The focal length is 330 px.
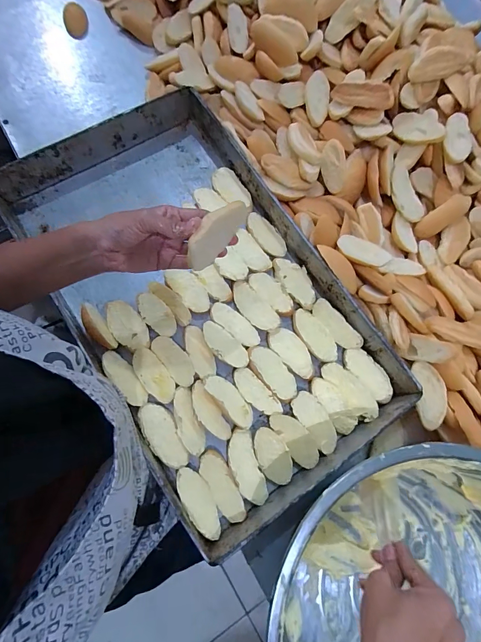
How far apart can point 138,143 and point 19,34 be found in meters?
0.359

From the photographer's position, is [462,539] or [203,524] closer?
[203,524]

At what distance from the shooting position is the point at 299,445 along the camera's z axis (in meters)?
0.464

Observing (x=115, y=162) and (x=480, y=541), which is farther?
(x=115, y=162)

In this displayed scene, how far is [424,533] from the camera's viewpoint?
1.567 feet

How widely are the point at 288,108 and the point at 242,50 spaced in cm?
15.1

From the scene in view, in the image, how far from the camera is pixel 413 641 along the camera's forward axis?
0.868ft

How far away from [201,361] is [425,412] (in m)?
0.325

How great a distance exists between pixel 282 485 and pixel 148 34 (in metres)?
0.867

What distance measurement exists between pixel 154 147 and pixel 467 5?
96.5 cm

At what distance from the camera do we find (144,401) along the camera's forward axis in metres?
0.461

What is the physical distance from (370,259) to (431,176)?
0.209 meters

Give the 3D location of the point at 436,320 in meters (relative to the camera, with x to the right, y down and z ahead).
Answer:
(0.292, 0.001, 0.512)

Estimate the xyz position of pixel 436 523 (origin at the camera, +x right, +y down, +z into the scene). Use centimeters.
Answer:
(28.0, 29.2, 48.0)

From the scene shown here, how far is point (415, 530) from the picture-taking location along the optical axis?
1.570ft

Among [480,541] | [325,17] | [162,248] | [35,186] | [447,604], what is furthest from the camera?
[325,17]

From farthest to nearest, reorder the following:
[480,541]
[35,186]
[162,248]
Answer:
[35,186]
[480,541]
[162,248]

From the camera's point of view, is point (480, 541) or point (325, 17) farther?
point (325, 17)

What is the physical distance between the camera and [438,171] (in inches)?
23.14

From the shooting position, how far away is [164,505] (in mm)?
442

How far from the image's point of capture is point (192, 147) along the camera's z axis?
60.2 centimetres

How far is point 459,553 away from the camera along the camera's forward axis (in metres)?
0.474

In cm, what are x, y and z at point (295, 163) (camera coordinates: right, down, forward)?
(8.8, -25.6, 55.9)
